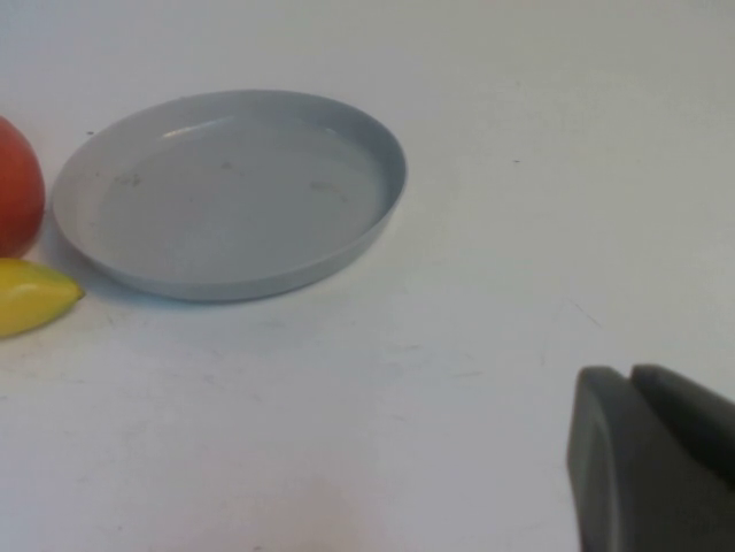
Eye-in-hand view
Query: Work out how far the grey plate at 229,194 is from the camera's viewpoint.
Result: About 38.1cm
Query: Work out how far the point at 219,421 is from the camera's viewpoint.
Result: About 27.0cm
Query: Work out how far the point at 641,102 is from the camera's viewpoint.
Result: About 45.9cm
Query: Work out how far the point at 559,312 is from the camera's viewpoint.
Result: About 31.4cm
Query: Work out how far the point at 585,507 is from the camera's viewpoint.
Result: About 11.1cm
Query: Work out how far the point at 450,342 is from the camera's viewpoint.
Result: About 30.1cm
